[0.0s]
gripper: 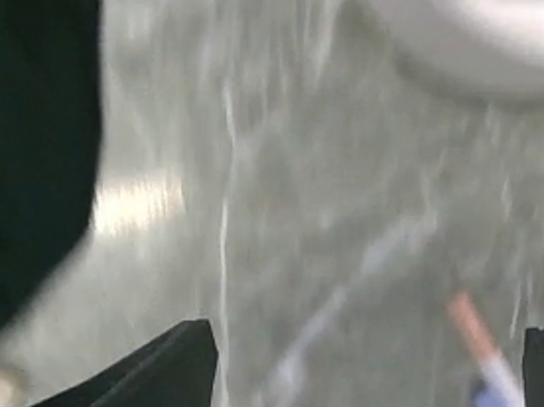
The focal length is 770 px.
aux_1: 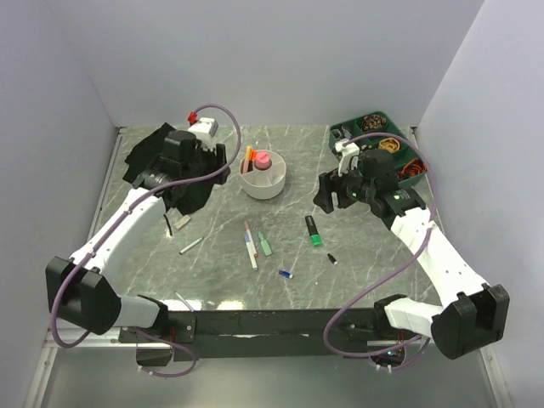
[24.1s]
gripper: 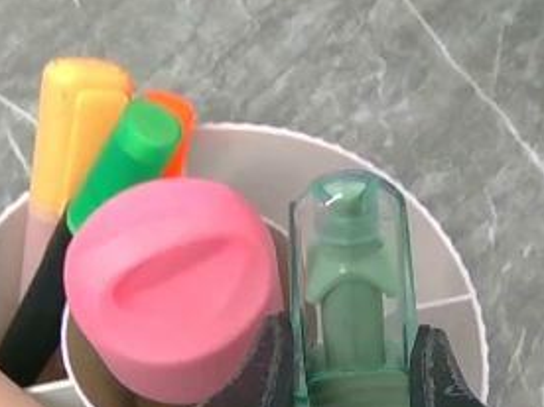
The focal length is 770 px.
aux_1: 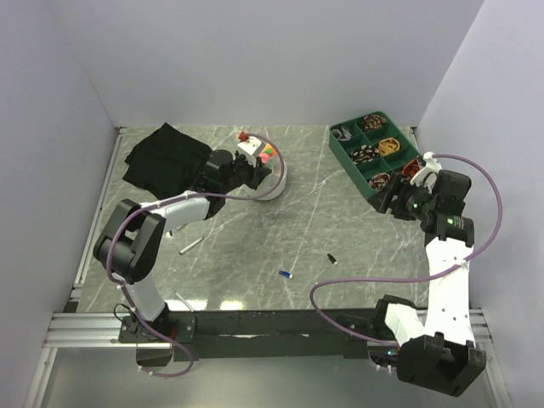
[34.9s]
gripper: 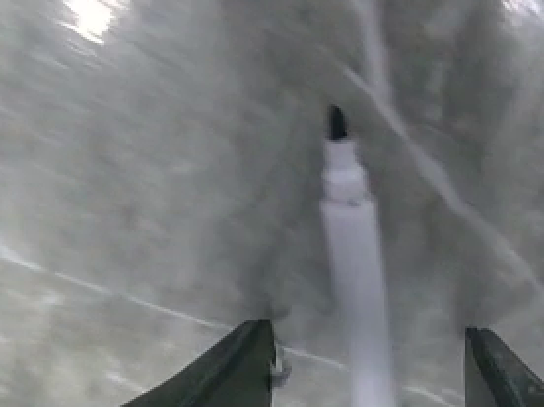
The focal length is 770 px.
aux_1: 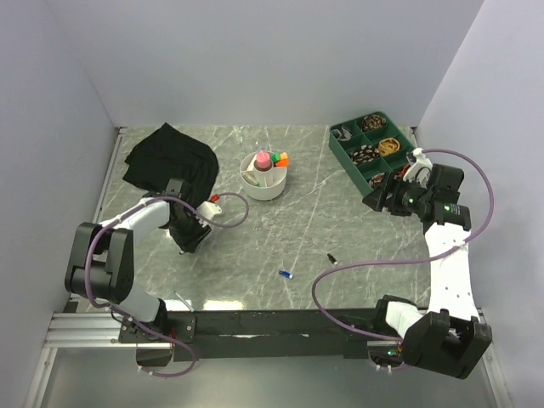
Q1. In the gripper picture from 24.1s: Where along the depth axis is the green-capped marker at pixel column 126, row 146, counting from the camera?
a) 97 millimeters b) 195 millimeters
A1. b) 195 millimeters

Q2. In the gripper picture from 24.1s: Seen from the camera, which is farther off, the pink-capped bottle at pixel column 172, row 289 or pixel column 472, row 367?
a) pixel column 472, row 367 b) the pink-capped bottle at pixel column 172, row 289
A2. a) pixel column 472, row 367

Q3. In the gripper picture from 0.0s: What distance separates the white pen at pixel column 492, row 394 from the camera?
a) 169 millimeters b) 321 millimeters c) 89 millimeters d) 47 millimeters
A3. b) 321 millimeters

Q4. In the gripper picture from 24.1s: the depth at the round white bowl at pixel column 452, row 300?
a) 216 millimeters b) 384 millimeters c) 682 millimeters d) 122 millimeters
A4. a) 216 millimeters

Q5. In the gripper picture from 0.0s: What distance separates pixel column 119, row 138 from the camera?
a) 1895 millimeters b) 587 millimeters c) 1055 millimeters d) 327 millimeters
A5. d) 327 millimeters

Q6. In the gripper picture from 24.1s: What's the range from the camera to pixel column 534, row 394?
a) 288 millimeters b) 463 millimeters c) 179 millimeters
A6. a) 288 millimeters

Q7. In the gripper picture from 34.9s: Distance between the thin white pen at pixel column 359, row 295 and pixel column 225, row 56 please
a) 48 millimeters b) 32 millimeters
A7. a) 48 millimeters

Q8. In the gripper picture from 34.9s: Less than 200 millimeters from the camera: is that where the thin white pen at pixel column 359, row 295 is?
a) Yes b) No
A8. a) Yes

